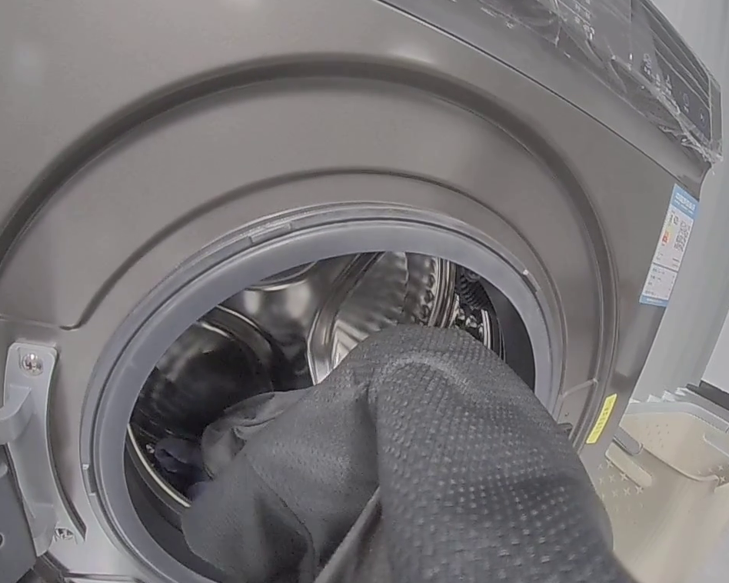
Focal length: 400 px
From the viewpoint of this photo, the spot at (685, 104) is 245 mm away.
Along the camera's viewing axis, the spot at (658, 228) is 287 mm out.
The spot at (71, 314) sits 167 mm from the camera.
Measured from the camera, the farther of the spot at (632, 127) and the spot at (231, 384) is the spot at (231, 384).
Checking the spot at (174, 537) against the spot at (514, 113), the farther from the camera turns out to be the spot at (174, 537).
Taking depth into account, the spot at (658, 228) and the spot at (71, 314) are 417 mm apart.
